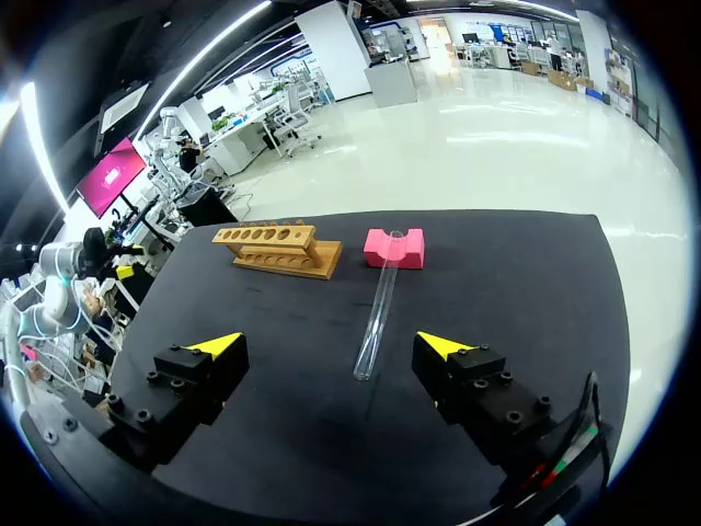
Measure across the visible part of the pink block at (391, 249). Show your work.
Real size ≈ 8.2 cm
Endpoints: (364, 249), (424, 249)
Size in pixels = 424 − 364 = 60 px
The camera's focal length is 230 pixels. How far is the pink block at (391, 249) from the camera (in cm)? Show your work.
Distance = focal length × real size ÷ size in pixels = 230 × 8.2 ÷ 60 = 31.4 cm
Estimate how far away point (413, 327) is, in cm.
26.2
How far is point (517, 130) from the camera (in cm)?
172.0
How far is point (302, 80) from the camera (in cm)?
385.8
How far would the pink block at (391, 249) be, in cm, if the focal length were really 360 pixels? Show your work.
Distance = focal length × real size ÷ size in pixels = 360 × 8.2 ÷ 60 = 49.2 cm
